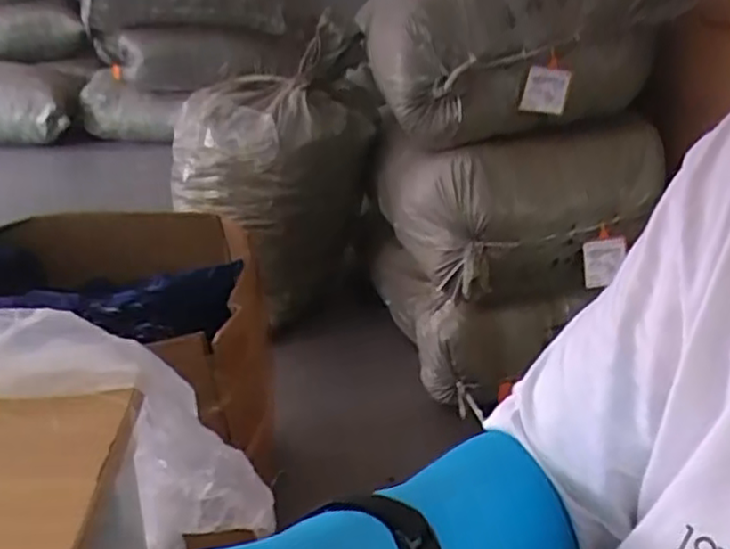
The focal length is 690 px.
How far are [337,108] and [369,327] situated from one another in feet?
2.153

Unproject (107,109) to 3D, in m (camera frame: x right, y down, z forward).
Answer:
(-0.671, -0.430, 1.791)

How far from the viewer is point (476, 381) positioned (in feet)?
4.751

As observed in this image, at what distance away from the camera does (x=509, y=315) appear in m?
1.398

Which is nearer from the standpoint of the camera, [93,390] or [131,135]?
[93,390]

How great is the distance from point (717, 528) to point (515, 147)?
3.499ft

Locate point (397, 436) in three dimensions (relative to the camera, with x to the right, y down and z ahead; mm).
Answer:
(71, 355, 1511)

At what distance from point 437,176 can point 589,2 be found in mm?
413

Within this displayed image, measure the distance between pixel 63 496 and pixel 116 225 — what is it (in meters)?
0.748

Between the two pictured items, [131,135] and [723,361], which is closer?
[723,361]

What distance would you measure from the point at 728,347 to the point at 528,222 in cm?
102.0

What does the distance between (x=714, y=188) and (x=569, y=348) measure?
12.1cm

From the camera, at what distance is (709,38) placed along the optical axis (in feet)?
4.298

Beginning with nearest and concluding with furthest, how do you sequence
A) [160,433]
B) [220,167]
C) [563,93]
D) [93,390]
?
1. [93,390]
2. [160,433]
3. [563,93]
4. [220,167]

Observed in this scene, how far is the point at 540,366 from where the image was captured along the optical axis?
397 mm

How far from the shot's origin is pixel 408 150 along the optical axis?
1.312 m

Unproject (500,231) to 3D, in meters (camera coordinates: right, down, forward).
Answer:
(0.251, -0.080, 1.272)

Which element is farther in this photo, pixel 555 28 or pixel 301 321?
pixel 301 321

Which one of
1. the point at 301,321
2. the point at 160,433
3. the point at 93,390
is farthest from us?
the point at 301,321

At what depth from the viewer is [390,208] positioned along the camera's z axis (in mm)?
1427

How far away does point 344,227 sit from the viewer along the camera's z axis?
168.7 cm

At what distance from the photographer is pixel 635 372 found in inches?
12.22

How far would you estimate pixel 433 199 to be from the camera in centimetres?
130.2
